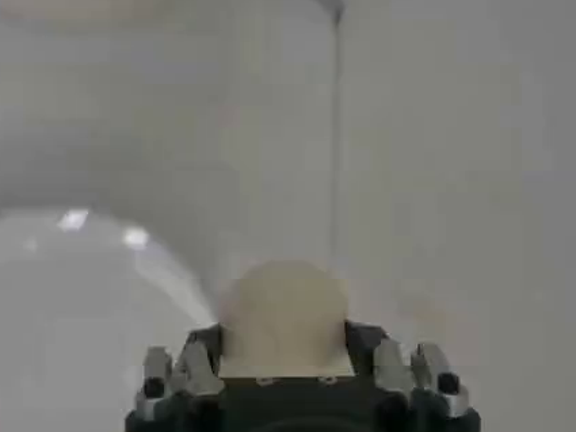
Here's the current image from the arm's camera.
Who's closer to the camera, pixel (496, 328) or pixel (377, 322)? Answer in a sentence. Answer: That's pixel (496, 328).
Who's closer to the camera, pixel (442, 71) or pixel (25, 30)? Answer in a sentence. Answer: Pixel (25, 30) is nearer the lens.
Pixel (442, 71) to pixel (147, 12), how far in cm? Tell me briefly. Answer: Roughly 29.8 centimeters.
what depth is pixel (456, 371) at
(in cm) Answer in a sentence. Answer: It's about 39.7 centimeters away.
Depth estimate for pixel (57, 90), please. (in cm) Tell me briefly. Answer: Estimated at 39.3 centimeters.
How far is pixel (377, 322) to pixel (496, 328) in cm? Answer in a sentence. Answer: It's about 13.9 centimeters.
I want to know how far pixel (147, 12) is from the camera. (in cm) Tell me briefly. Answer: Depth: 44.0 centimeters.
